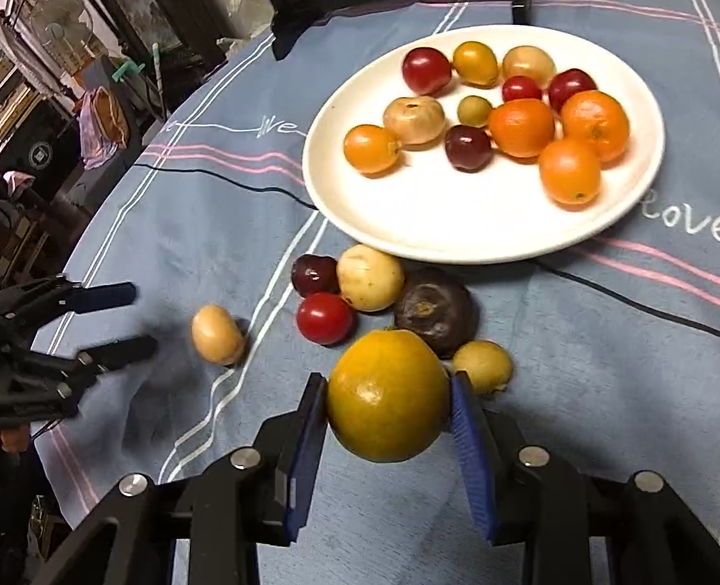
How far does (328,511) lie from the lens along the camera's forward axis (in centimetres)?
18.5

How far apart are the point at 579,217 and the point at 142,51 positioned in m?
2.019

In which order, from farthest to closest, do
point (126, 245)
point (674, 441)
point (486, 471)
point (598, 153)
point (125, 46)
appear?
1. point (125, 46)
2. point (126, 245)
3. point (598, 153)
4. point (674, 441)
5. point (486, 471)

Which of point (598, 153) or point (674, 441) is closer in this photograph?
point (674, 441)

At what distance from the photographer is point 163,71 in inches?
58.69

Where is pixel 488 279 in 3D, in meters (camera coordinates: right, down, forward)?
(0.071, -0.007, 0.210)

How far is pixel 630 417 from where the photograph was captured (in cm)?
14.7

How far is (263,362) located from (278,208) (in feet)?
0.418

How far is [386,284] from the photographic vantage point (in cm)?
21.3

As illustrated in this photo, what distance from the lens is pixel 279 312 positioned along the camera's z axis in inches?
10.29

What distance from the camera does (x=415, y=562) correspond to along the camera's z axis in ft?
0.511

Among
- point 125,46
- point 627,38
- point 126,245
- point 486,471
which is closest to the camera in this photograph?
point 486,471

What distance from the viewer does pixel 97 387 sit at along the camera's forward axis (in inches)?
12.11

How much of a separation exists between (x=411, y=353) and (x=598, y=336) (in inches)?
4.70

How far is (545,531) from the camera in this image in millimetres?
53

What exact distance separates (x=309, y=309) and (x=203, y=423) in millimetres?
112

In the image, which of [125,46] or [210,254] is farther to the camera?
[125,46]

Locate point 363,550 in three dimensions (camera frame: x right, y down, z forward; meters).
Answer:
(-0.001, 0.131, 0.168)

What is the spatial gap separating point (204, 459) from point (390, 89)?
327 millimetres

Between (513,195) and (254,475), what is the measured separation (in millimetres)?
214

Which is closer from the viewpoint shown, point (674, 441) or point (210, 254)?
point (674, 441)

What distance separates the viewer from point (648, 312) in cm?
16.4

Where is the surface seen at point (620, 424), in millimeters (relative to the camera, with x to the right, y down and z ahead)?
(121, 64, 147)
